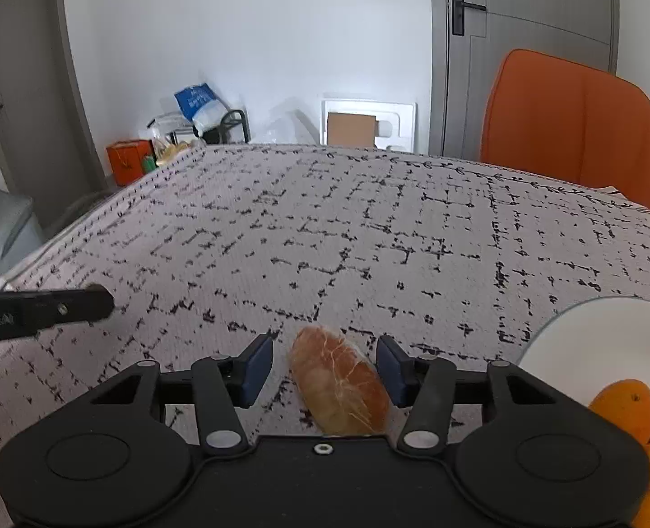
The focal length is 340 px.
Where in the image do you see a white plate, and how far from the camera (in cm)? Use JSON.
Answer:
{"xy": [594, 339], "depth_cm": 13.2}

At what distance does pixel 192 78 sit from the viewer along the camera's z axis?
169.6 cm

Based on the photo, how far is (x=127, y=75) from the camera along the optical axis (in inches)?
69.44

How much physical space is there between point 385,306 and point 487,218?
0.460 ft

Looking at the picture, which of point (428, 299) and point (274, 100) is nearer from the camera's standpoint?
point (428, 299)

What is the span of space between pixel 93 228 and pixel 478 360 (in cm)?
38.5

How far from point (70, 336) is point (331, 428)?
0.655 ft

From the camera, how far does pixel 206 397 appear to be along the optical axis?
7.1cm

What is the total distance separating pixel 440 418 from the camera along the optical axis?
0.208 feet

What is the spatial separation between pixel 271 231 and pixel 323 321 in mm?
105

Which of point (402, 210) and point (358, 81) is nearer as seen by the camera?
point (402, 210)

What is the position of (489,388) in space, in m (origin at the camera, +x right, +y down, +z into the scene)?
(0.042, 0.032, 0.075)

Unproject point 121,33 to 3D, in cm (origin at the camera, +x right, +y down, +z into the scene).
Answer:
(-137.4, -155.6, 155.4)

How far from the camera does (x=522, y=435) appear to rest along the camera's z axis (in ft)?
0.170

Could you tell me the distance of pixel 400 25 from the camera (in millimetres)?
1200

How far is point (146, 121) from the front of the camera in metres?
1.968

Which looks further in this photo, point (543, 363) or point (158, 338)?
point (158, 338)

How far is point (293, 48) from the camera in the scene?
143.1 centimetres

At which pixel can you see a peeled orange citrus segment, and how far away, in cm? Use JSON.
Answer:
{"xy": [340, 388], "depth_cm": 14.6}
